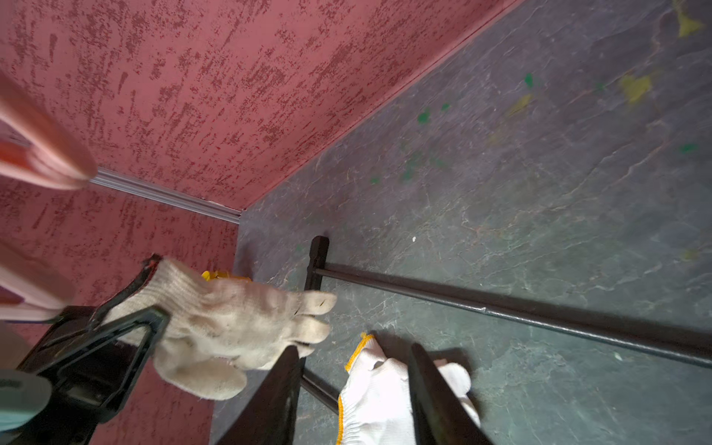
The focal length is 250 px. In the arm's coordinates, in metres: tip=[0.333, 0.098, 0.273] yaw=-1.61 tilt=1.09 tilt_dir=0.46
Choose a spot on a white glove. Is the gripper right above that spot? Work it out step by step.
White glove: pixel (374, 399)
Going straight down, the gripper lands at: (517, 348)
Gap right in the picture ≈ -0.162 m
Gap up in the picture ≈ -0.057 m
Picture right, in the arm's axes = (cos(yaw), sin(yaw)) = (cos(-1.61), sin(-1.61)) = (-0.039, -0.999)
Picture up, in the arm's axes = (-sin(yaw), cos(yaw)) = (0.999, -0.039)
Move = gap right · picture right + gap up · picture up = -0.162 · (-0.039, -0.999) + (-0.057) · (0.999, -0.039) = (-0.051, 0.164) m
New position = tip + move = (0.333, 0.098) + (-0.051, 0.164) = (0.282, 0.262) m
Length of the move = √((-0.051)² + 0.164²) = 0.172 m
Lined up (within 0.02 m)? 0.172 ≥ 0.02, so no
